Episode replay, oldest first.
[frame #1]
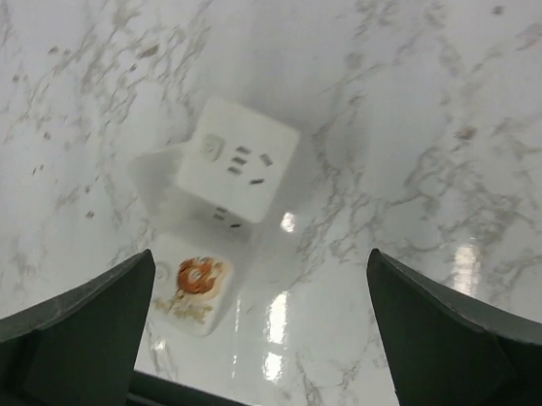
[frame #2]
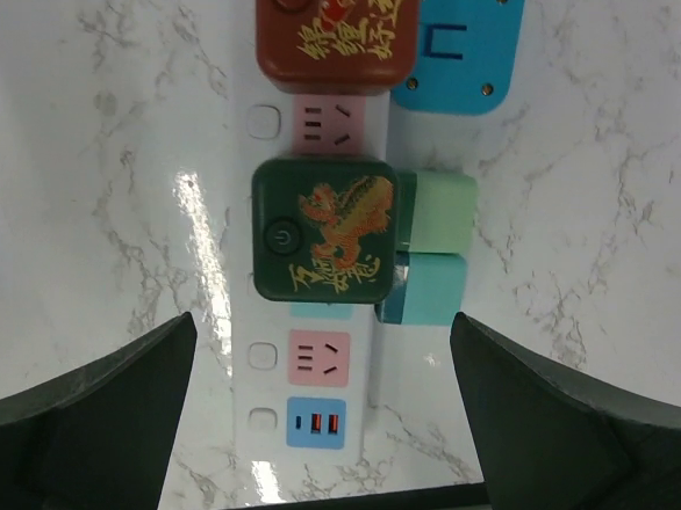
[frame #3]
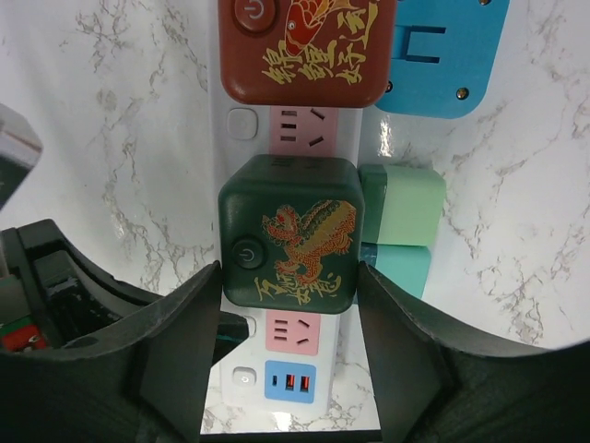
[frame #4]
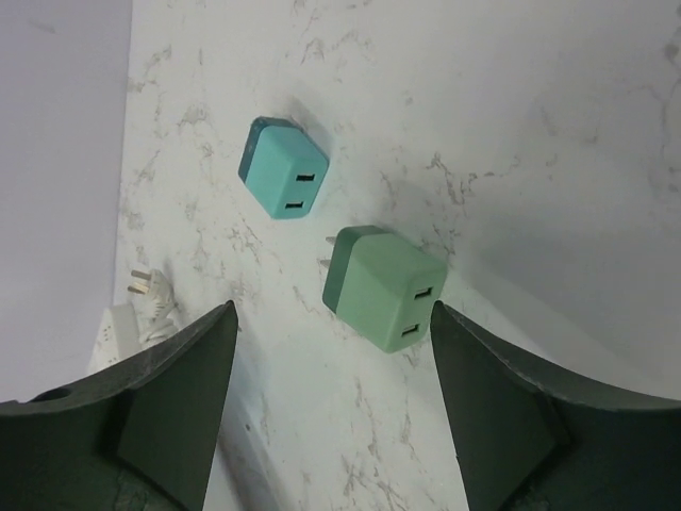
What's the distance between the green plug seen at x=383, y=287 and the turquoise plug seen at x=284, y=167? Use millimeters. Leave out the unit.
87

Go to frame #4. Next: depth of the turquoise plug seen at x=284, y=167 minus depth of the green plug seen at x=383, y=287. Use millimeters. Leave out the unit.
47

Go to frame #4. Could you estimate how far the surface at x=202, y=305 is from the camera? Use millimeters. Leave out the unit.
376

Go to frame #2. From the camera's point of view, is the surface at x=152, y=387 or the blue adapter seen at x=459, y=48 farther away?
blue adapter seen at x=459, y=48

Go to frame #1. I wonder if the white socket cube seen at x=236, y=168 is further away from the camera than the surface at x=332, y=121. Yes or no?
no

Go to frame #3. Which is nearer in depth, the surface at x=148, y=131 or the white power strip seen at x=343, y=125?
white power strip seen at x=343, y=125

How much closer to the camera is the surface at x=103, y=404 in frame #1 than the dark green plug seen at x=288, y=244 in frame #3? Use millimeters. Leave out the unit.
36

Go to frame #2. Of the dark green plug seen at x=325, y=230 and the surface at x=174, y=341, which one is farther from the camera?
dark green plug seen at x=325, y=230

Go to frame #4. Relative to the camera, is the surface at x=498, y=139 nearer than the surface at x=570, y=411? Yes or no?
no

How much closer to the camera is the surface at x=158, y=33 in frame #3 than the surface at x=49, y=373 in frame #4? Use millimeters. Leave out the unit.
463

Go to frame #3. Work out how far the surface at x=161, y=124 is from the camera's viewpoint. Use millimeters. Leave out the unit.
220

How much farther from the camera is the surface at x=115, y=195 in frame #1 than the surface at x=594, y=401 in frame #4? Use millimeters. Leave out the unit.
299

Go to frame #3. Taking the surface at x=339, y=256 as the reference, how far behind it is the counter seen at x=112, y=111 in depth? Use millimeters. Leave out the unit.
83

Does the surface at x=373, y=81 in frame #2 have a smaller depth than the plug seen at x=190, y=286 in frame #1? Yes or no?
yes

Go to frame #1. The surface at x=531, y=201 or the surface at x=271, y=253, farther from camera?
surface at x=271, y=253

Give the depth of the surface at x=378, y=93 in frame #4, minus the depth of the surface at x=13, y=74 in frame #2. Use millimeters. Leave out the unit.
-52

